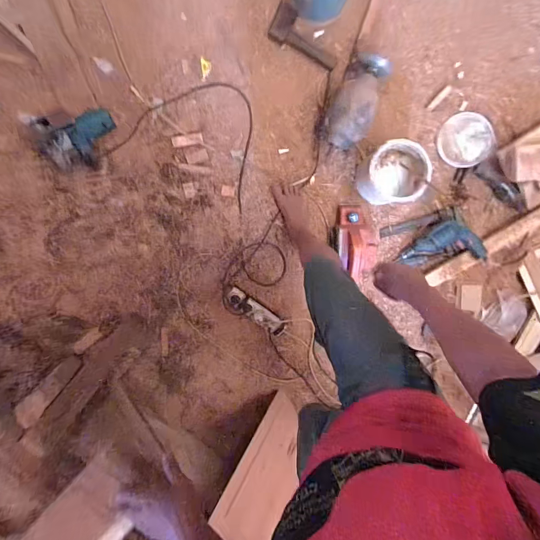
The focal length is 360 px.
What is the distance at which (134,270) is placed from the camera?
1390 mm

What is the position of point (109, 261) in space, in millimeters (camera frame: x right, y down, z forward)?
(-617, -33, 1380)

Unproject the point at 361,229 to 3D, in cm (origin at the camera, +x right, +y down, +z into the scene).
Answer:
(30.7, -13.8, 120.9)

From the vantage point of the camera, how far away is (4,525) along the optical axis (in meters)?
0.723

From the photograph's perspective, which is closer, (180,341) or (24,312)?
(24,312)

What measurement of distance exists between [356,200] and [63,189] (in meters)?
1.095

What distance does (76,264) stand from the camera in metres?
1.350

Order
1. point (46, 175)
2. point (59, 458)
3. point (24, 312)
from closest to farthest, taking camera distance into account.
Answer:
point (59, 458) → point (24, 312) → point (46, 175)

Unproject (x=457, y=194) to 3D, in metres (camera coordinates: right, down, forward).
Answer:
(0.711, -0.285, 1.361)

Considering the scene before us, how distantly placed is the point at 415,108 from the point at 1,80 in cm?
152.3

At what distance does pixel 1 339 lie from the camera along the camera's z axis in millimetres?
1146

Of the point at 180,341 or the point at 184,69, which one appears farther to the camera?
the point at 180,341

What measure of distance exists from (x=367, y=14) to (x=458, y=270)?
969 millimetres

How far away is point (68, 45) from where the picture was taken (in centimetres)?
135.4

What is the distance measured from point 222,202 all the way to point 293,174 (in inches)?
11.10

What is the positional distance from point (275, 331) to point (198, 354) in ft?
1.165

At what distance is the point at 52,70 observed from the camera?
4.376 feet

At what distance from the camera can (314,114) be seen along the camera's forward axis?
127.8cm

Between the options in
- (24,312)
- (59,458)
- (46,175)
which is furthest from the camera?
(46,175)

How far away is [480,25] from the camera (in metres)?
1.261

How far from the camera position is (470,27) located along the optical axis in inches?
49.80

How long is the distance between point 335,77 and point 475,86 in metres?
0.513

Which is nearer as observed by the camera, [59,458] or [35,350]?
[59,458]
